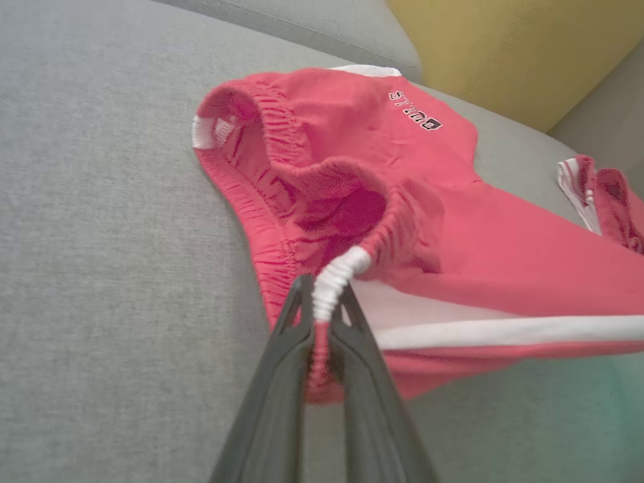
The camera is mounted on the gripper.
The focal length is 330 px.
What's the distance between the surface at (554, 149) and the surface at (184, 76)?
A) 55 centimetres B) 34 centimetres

A)

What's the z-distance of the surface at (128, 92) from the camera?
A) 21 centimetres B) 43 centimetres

A)

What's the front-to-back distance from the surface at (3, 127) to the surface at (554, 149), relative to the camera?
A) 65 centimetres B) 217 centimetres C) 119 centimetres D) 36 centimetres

D)

